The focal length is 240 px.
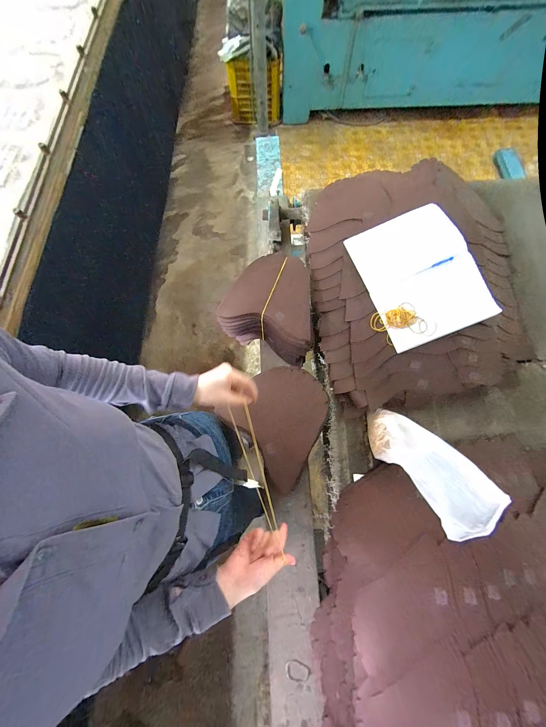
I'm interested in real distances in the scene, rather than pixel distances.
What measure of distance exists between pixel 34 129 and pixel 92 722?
8.115ft

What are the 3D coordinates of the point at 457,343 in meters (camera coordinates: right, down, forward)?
(0.453, -0.049, 0.593)

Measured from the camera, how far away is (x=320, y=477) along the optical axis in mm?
636

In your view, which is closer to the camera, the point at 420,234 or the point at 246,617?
the point at 420,234

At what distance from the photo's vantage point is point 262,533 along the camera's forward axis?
1.422 feet

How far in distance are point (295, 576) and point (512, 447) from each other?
2.008ft

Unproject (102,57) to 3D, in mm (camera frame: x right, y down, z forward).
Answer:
(-690, -1236, 975)

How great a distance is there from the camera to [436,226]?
611 millimetres

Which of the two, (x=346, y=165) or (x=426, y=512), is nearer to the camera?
(x=426, y=512)

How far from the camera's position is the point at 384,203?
0.683 metres

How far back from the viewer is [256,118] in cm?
176.6

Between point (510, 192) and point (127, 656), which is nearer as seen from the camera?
point (127, 656)

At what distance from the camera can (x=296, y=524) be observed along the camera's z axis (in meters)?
0.600

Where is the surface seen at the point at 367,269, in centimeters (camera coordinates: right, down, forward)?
(25.3, -25.0, 64.2)

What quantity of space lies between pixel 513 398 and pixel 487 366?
13.1 centimetres

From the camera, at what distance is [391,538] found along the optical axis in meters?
0.501

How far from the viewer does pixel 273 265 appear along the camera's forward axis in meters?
0.655

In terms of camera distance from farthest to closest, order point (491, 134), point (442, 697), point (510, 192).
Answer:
point (491, 134)
point (510, 192)
point (442, 697)

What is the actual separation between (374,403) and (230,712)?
160.1 cm

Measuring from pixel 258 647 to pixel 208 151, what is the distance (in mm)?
3115

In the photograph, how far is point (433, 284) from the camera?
599 mm

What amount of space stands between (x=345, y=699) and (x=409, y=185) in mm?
1171

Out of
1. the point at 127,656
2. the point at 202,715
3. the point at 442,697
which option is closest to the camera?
the point at 127,656
